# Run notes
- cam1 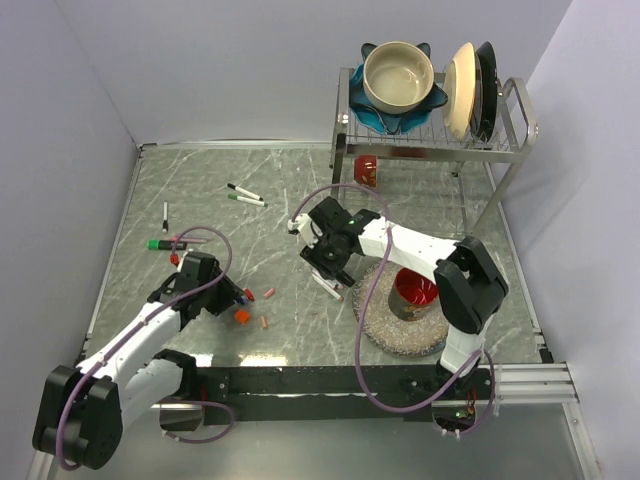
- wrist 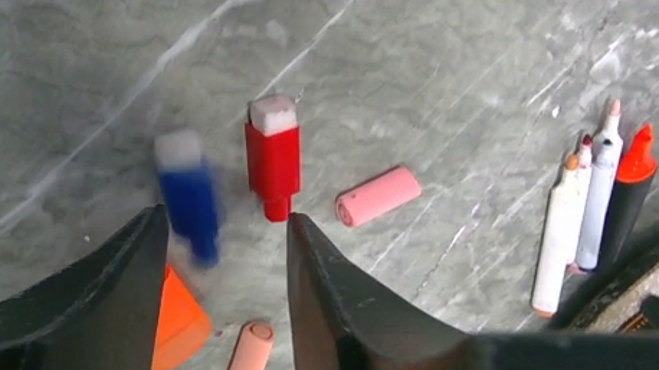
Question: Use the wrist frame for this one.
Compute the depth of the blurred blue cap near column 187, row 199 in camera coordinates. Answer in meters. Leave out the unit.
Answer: 0.168

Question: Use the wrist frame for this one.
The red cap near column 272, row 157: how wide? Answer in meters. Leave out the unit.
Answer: 0.017

